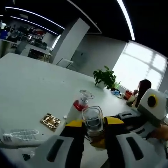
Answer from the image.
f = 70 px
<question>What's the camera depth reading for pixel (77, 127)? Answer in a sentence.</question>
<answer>It's roughly 3.1 inches from the lens.</answer>
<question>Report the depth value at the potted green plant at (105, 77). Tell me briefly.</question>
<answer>Close to 39.6 inches.</answer>
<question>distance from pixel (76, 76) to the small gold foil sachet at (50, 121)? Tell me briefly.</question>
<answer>Estimated: 34.2 inches.</answer>
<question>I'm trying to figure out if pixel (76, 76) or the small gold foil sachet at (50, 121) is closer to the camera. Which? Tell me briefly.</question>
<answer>The small gold foil sachet at (50, 121).</answer>
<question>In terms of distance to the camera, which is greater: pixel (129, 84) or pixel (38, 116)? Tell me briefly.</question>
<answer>Probably pixel (129, 84).</answer>
